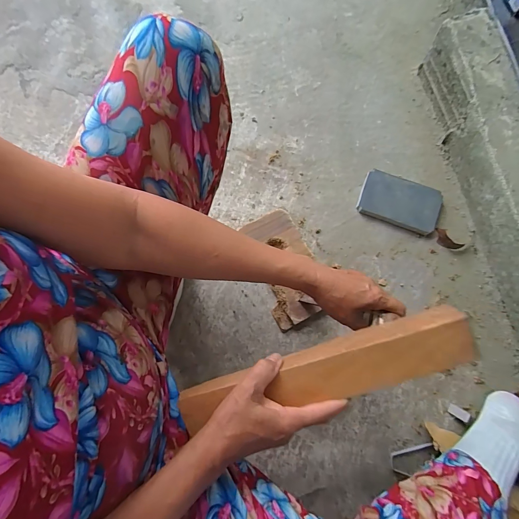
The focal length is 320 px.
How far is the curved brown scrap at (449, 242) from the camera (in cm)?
64.8
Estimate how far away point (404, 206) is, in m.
0.649
